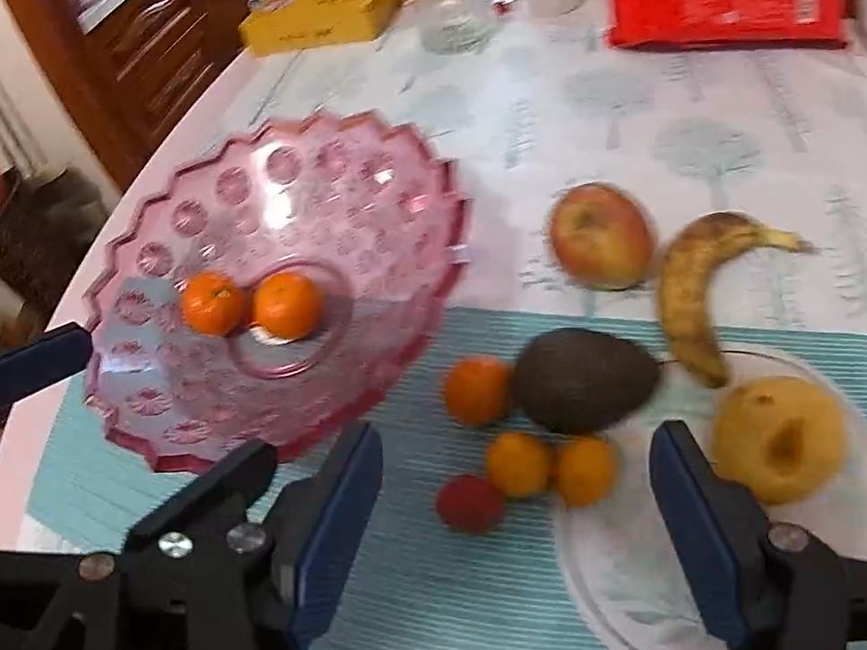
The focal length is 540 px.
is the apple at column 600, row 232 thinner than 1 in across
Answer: no
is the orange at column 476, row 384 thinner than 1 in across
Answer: no
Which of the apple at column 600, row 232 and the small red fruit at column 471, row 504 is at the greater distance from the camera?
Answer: apple
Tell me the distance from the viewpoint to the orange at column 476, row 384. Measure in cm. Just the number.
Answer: 28.5
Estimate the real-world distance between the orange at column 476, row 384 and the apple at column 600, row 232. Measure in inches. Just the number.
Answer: 4.4
